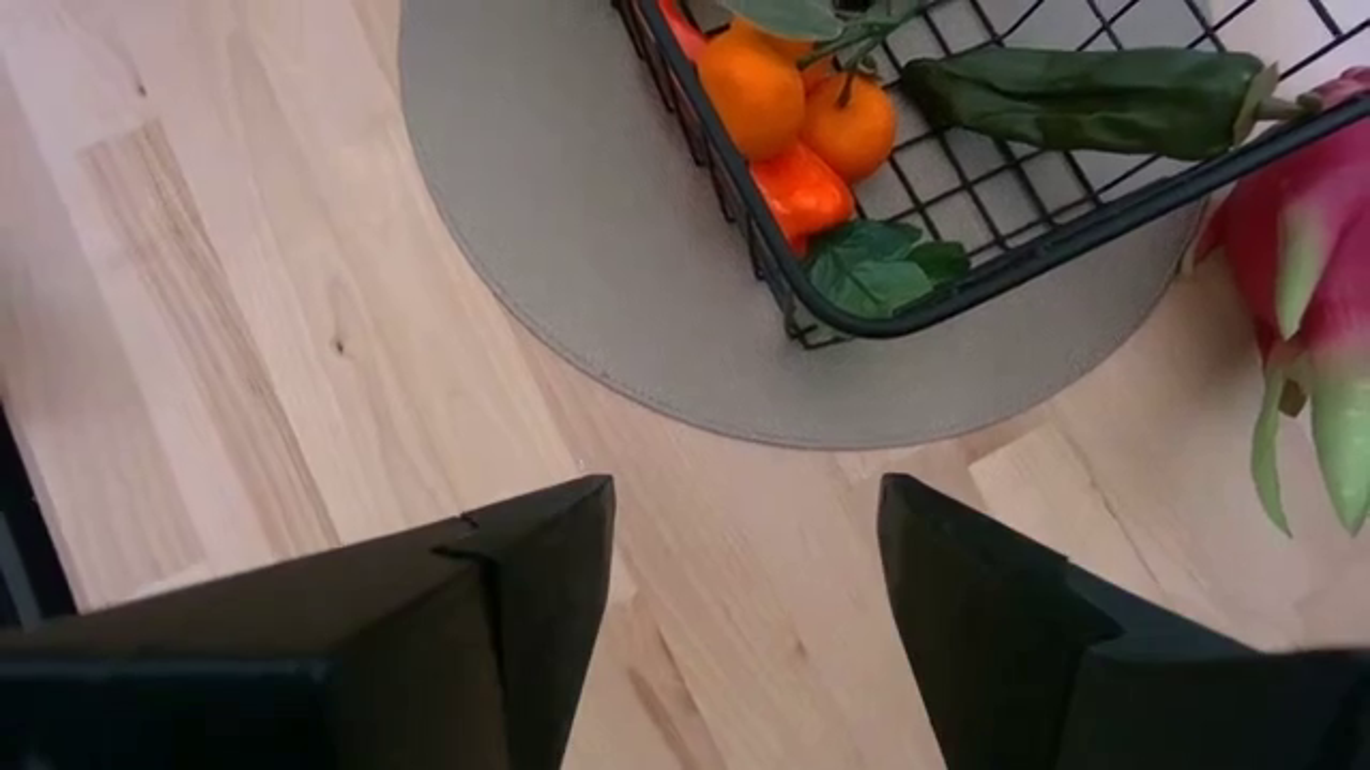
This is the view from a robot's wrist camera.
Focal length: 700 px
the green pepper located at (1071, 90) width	3.6 cm
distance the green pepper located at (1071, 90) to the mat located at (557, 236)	21.3 cm
